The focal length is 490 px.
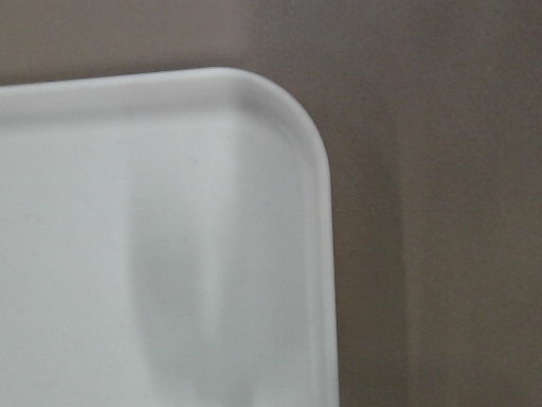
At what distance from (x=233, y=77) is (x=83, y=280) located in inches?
3.48

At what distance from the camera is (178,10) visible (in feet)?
0.557

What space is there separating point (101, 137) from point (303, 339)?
0.099m

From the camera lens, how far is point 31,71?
0.596 feet

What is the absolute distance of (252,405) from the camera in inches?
6.55

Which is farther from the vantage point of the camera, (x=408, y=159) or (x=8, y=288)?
(x=8, y=288)

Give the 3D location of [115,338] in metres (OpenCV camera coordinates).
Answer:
(-0.054, 0.047, 0.174)

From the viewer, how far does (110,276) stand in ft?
0.572

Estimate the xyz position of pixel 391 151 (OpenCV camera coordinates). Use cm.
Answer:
(3.9, -1.7, 15.6)

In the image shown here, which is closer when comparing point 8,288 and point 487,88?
point 487,88

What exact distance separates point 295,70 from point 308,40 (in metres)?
0.010

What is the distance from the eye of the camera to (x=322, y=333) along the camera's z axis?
0.161 meters

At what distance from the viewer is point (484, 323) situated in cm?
15.2

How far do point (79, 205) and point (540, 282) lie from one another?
15.5 cm

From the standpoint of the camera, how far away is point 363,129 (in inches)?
6.22

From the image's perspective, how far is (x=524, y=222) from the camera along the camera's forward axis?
0.149 meters

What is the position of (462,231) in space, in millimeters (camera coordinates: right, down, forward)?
(60, 9, 153)

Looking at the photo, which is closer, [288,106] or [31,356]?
[288,106]

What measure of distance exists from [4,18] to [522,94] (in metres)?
0.183

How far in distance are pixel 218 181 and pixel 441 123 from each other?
75 mm

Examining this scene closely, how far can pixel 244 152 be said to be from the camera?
16.5 cm
